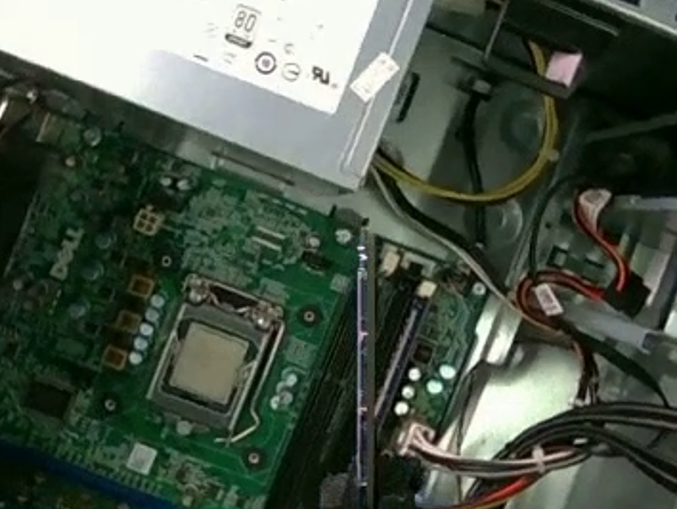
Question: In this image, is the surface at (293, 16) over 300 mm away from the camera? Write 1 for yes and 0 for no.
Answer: 0

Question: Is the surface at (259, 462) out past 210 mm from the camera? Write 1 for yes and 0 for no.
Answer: 1

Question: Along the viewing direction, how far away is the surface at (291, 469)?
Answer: around 376 mm

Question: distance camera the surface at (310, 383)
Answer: around 379 mm

